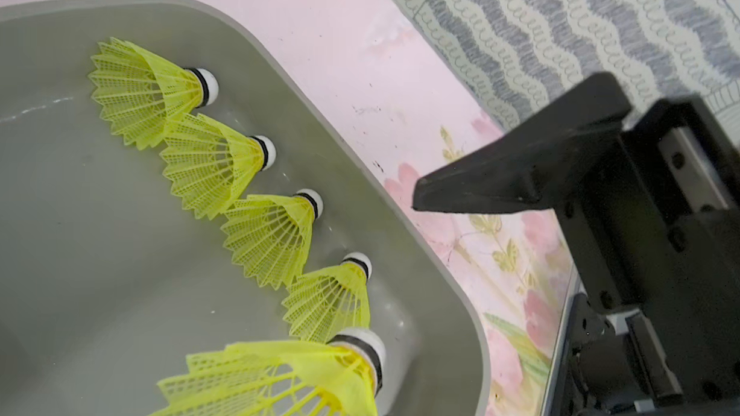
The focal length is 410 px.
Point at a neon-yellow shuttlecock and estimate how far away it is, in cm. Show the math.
Position in the image: (145, 92)
Endpoints: (129, 144), (161, 57)
Apparent span = sqrt((161 - 129)^2 + (144 - 57)^2) = 93 px
Physical span: about 6.2 cm
Distance from the camera = focal length * physical span / apparent span = 410 * 6.2 / 93 = 27.3 cm
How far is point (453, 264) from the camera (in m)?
0.42
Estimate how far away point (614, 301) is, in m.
0.16
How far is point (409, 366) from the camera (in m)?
0.33
